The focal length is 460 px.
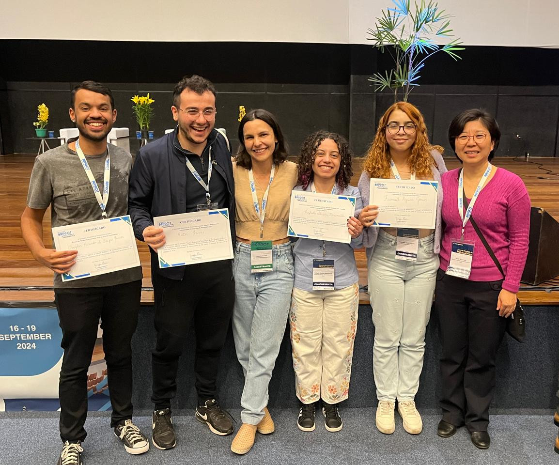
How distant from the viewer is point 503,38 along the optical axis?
7715 millimetres

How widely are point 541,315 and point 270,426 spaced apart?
4.84 ft

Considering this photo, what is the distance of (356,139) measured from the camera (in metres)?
9.32

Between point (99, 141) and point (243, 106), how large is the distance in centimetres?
830

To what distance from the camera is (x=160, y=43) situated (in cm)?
948

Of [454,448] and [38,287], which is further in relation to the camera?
[38,287]

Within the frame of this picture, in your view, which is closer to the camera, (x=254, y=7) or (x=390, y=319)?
(x=390, y=319)

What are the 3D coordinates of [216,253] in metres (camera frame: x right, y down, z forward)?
(-0.26, 0.08, 1.86)

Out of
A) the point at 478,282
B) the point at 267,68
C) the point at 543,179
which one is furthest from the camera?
the point at 267,68

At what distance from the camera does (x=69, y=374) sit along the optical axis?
187 centimetres

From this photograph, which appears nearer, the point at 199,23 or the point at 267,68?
the point at 199,23

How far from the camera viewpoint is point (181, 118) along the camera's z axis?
5.90 feet

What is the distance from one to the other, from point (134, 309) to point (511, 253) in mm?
1582

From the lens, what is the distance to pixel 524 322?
217cm

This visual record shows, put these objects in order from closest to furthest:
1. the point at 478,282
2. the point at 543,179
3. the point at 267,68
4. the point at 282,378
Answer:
the point at 478,282 < the point at 282,378 < the point at 543,179 < the point at 267,68

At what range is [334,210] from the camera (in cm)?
194

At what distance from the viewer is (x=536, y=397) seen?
7.89 feet

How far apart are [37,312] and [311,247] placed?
1.42 m

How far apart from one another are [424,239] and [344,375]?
0.76 metres

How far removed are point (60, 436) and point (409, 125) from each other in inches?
79.7

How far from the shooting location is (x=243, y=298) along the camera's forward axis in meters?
2.06

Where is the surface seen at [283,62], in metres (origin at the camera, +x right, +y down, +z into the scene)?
(0.08, -3.55, 9.57)

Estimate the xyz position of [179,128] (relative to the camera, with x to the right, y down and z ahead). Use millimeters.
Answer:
(-403, -420, 1855)
